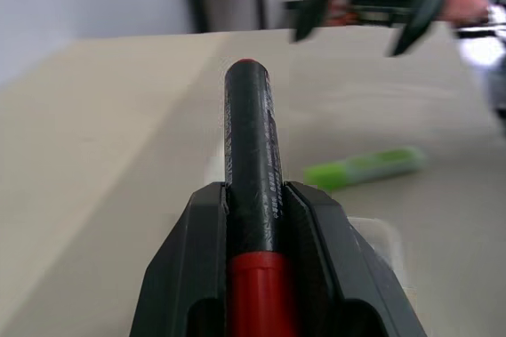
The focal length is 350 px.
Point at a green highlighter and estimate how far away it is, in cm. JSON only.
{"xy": [363, 168], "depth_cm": 31.6}
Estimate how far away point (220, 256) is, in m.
0.065
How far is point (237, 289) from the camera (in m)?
0.072
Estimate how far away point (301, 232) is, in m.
0.074
